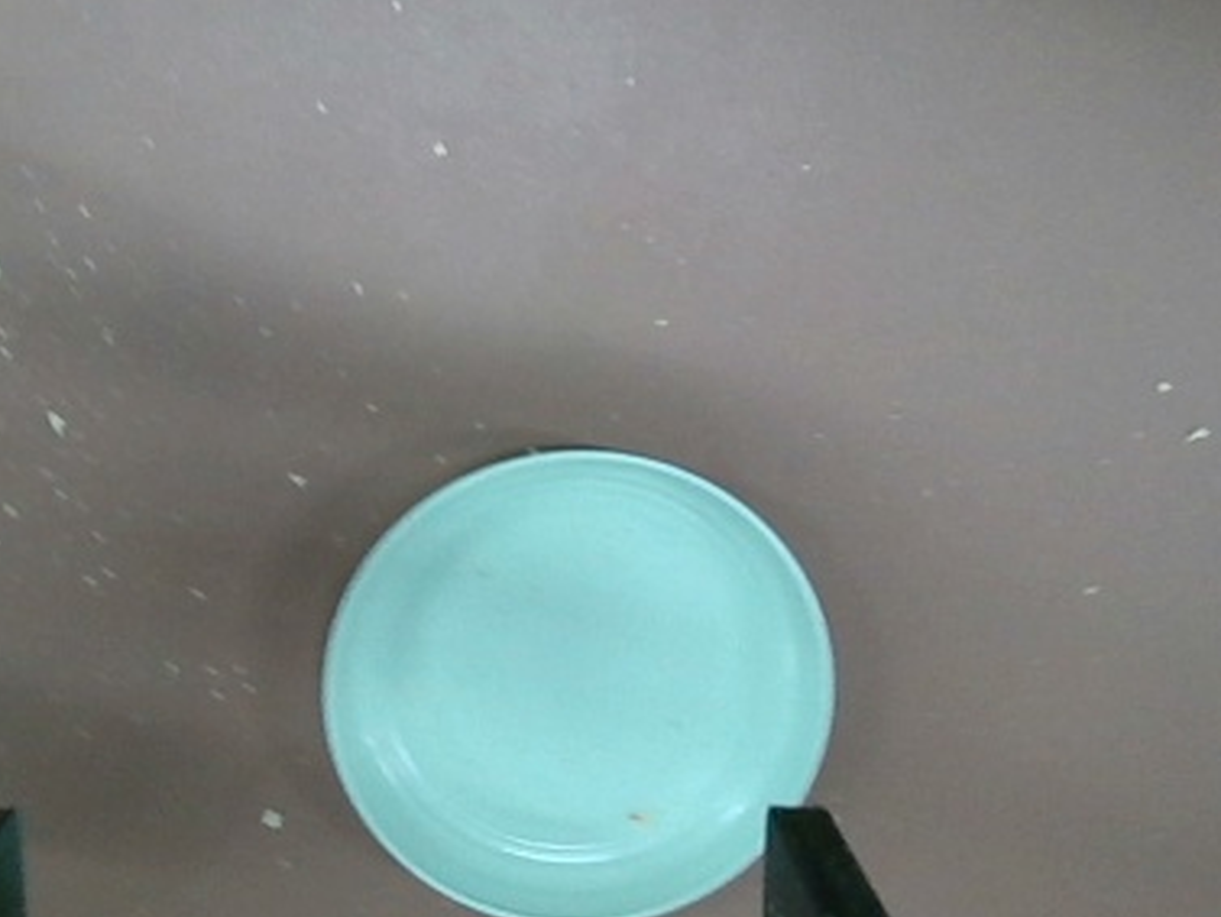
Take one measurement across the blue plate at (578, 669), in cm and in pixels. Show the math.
Actual span ~ 20.2 cm
Edges: (325, 688), (833, 688)
Span in pixels = 833 - 325 = 508 px
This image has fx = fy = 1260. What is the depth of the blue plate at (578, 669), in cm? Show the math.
Distance = focal length * actual span / span in pixels = 1260 * 20.2 / 508 = 50.1 cm
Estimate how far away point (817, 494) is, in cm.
50.7
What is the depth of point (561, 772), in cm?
51.9
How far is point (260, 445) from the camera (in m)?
0.502
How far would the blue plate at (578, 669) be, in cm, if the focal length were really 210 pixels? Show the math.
Distance = focal length * actual span / span in pixels = 210 * 20.2 / 508 = 8.4 cm
